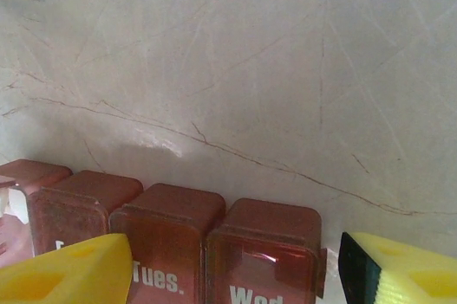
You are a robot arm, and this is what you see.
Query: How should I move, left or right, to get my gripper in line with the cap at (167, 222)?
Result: left
